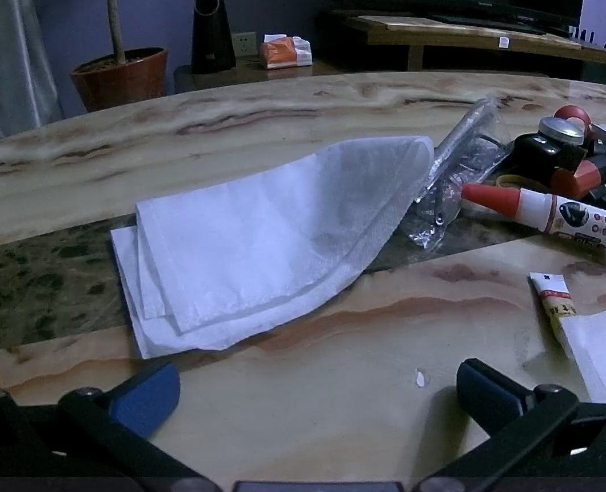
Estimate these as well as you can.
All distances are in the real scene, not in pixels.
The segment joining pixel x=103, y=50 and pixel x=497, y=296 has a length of one hundred thirty-seven centimetres.
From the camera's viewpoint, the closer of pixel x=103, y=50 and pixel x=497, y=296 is pixel x=497, y=296.
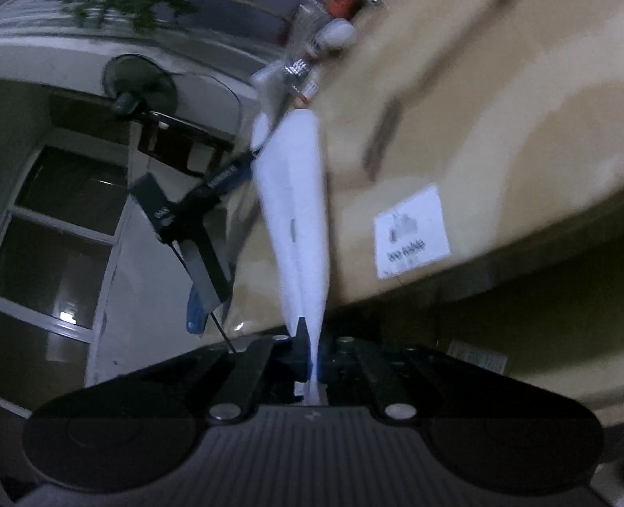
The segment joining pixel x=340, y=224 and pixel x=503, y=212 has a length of eleven centimetres.
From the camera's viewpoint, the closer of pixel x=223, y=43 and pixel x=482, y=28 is pixel x=482, y=28.
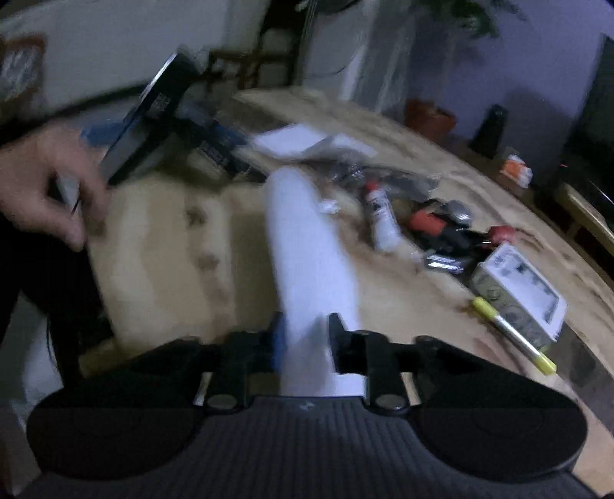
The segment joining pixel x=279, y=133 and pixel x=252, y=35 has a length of one hundred ninety-five centimetres.
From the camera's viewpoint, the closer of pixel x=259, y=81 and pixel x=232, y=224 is pixel x=232, y=224.
